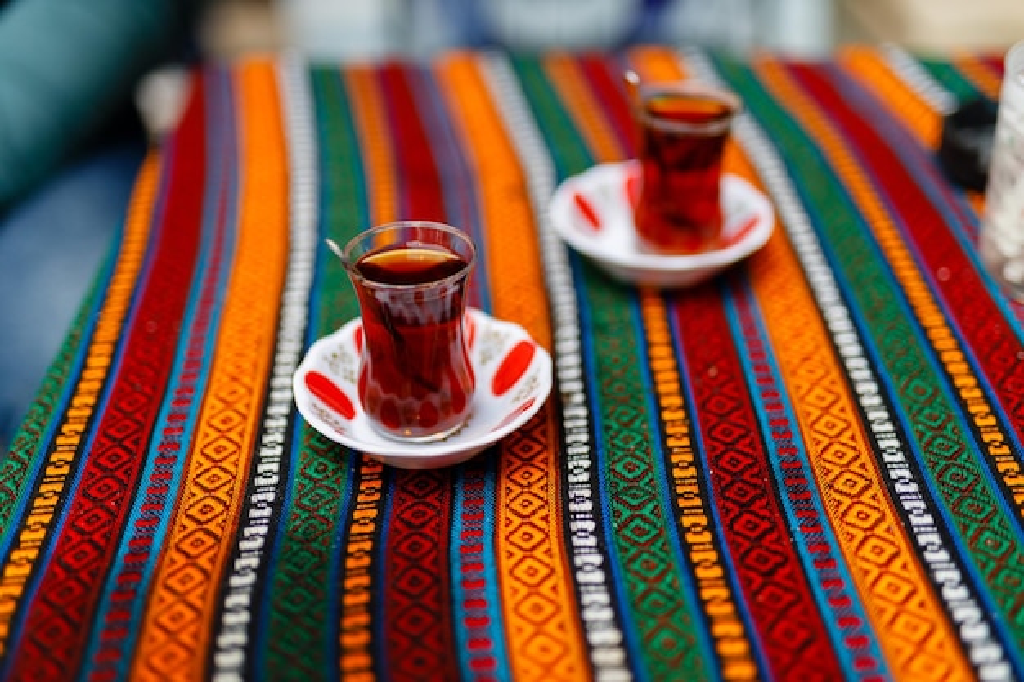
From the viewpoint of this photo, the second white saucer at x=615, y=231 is eighty-three centimetres away.
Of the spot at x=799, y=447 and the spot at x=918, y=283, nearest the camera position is the spot at x=799, y=447.
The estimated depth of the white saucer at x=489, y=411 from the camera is seventy centimetres.
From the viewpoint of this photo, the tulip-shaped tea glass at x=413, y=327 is sixty-five centimetres away.
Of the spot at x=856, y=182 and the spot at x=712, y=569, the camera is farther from the spot at x=856, y=182.
